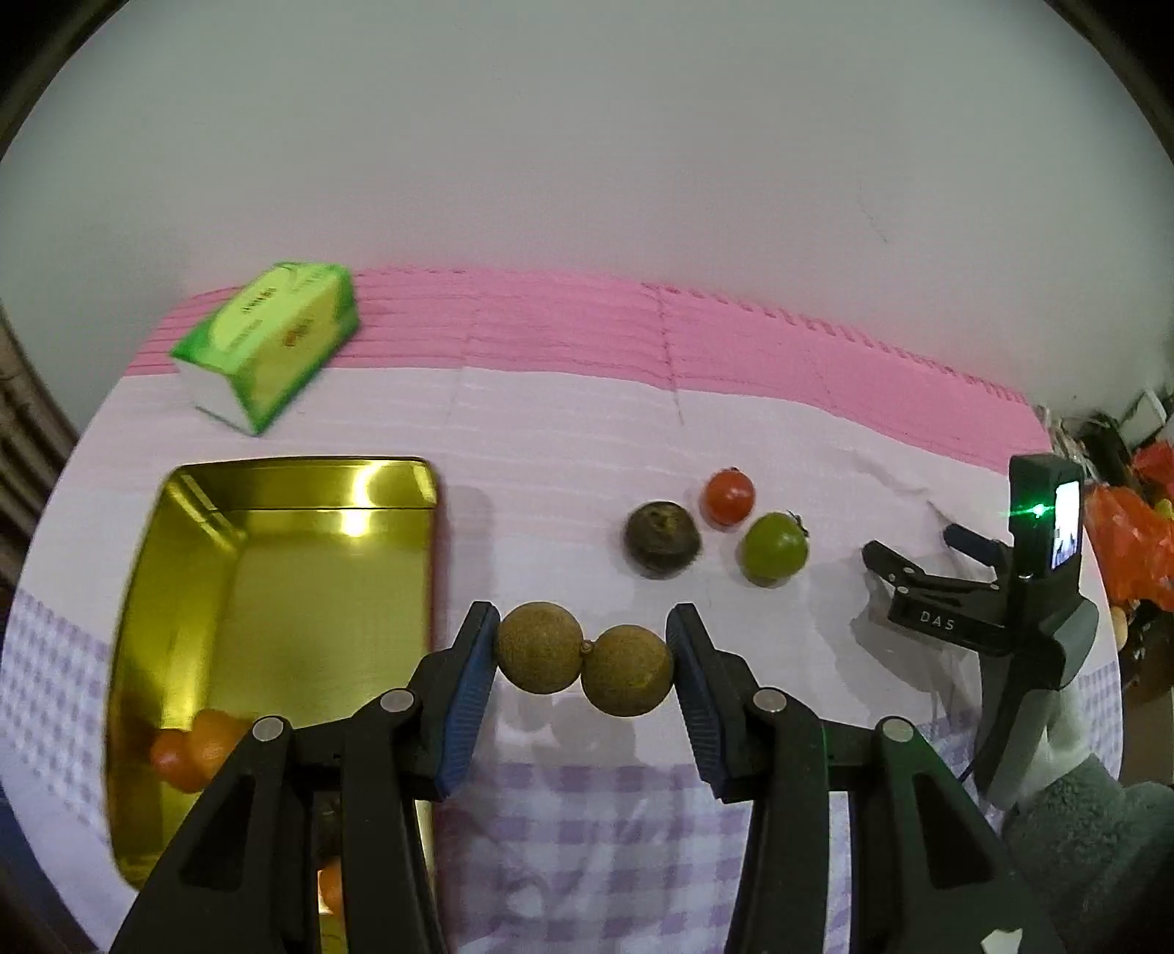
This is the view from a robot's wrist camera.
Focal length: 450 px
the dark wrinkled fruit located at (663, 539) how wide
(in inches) I'd estimate 1.6 in.
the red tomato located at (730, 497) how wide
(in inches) I'd estimate 1.4 in.
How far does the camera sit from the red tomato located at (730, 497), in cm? The red tomato located at (730, 497) sits about 25.0 cm away.
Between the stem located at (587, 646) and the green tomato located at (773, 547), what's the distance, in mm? Close to 160 mm.
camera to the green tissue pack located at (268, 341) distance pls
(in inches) Its depth is about 9.3 in.
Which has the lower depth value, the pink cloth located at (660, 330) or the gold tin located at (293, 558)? The nearer one is the gold tin.
